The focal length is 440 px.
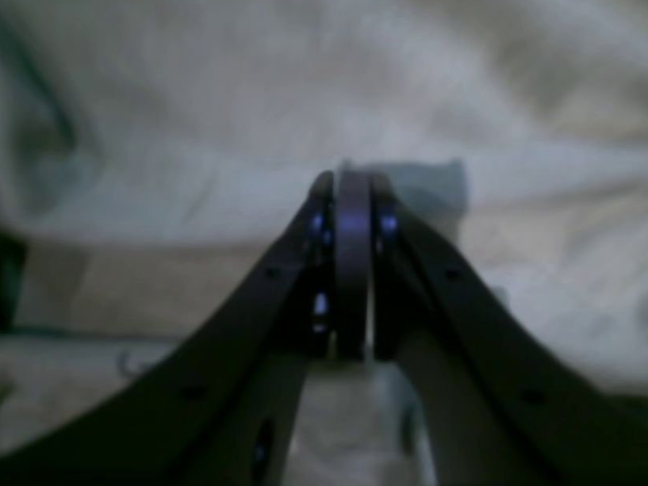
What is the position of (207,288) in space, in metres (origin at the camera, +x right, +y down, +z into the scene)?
(-0.040, 0.016, 0.155)

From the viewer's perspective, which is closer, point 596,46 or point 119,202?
point 596,46

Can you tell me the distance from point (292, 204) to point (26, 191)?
90mm

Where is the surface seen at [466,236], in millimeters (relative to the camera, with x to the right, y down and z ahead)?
(43, -2, 127)

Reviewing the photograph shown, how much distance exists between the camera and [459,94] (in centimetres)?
11.8

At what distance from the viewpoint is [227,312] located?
75 millimetres

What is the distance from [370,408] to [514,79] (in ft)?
0.37

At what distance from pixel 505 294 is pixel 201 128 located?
0.354 ft

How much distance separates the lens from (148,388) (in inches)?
2.37

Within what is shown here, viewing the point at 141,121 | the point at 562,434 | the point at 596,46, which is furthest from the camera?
the point at 141,121

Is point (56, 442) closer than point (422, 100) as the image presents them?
Yes

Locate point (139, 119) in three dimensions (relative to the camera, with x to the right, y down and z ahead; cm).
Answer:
(-5.9, -4.0, 14.6)

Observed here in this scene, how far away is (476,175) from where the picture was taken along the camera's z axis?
4.80 inches

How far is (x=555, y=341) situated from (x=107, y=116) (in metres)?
0.16

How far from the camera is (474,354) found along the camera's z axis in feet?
0.20

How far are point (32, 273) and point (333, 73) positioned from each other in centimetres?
13.7

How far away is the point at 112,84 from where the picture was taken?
145mm

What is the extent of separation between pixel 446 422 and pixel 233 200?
0.10m

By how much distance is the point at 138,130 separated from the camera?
14.7 cm

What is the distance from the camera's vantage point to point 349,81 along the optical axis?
0.13m

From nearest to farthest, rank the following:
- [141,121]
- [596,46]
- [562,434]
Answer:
1. [562,434]
2. [596,46]
3. [141,121]

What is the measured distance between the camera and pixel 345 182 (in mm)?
103

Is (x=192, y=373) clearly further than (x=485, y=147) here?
No
